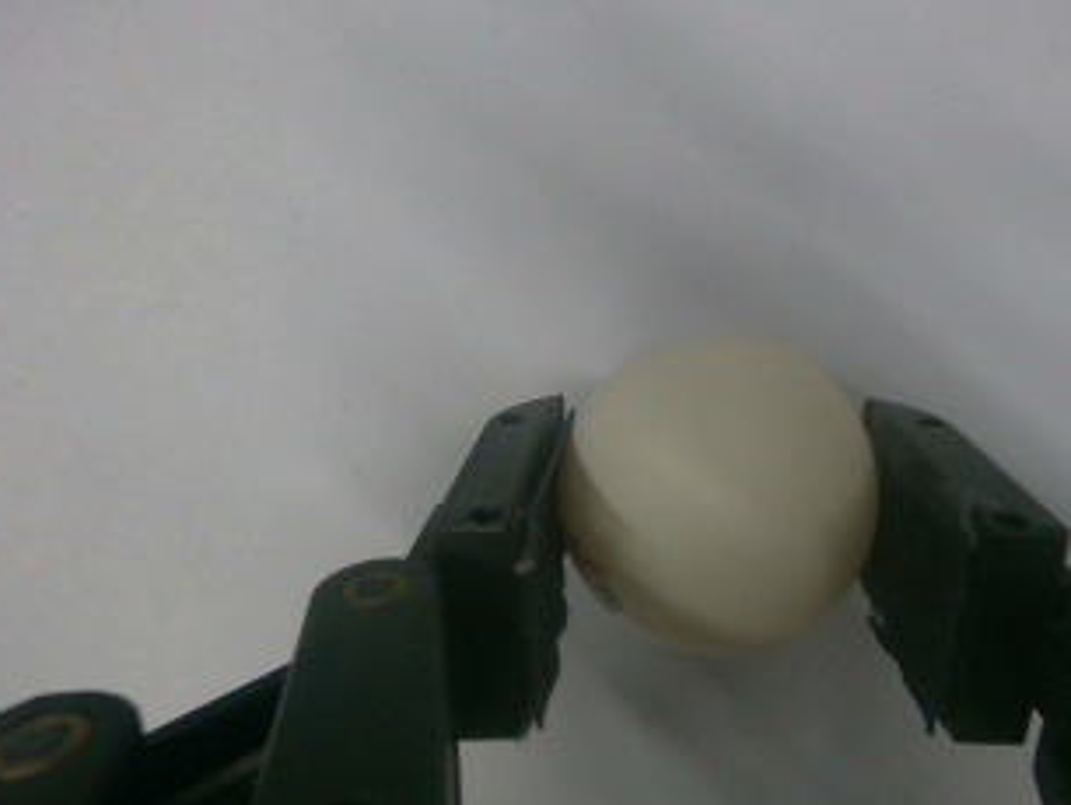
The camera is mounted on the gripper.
Q: Edge to edge, how wide is the ball at pixel column 715, row 467, in centimetres? Tell me briefly.
A: The ball at pixel column 715, row 467 measures 3.2 centimetres across.
